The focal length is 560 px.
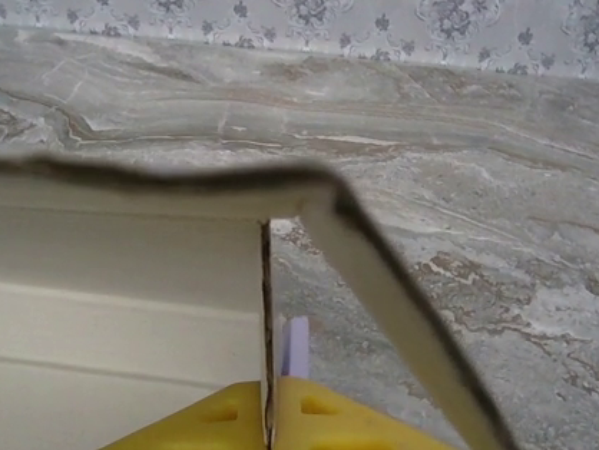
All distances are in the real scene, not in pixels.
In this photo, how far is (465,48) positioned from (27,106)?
1.116ft

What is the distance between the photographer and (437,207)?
1.036 feet

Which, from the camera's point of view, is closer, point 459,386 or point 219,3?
point 459,386

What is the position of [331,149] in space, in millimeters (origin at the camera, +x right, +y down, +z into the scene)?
(19, -46, 345)

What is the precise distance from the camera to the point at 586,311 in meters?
0.271

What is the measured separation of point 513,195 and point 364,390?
0.534ft

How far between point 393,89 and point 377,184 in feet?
0.365

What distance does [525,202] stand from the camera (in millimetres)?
326

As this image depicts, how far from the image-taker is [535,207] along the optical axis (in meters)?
0.324

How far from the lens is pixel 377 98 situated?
39.5 cm

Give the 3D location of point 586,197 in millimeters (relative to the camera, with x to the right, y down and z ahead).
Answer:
(167, -17, 335)

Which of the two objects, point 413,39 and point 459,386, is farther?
point 413,39

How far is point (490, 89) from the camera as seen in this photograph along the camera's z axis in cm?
41.7

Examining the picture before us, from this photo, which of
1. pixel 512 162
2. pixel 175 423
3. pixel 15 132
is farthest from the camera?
pixel 512 162

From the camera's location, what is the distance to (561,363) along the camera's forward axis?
0.249m

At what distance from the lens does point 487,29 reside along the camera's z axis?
452 mm
